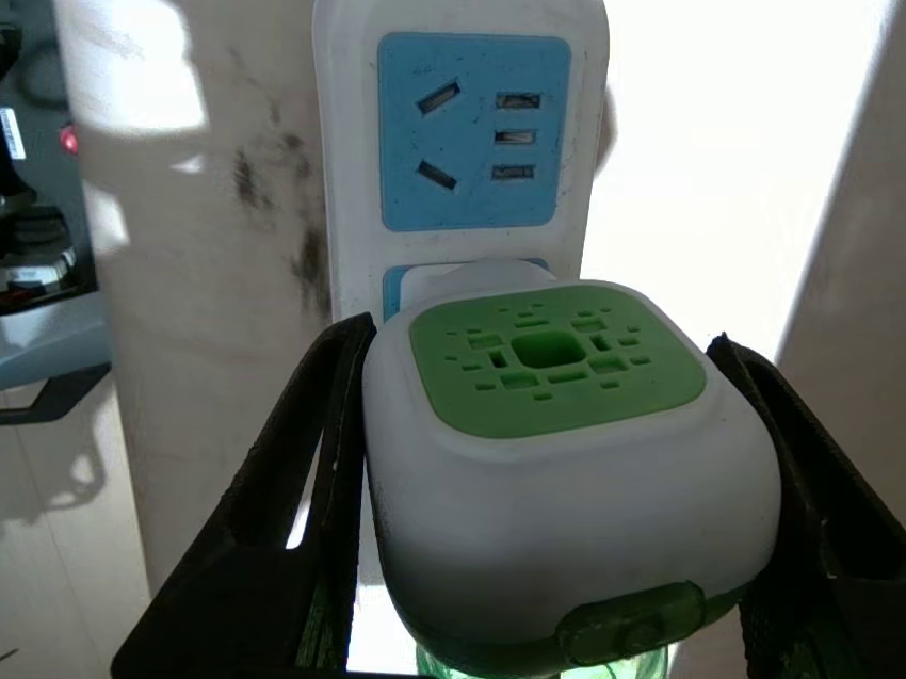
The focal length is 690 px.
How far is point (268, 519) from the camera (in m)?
0.083
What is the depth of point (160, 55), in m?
0.152
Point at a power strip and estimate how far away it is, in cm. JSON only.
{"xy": [460, 75], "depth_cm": 11.2}
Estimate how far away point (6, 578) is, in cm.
107.7
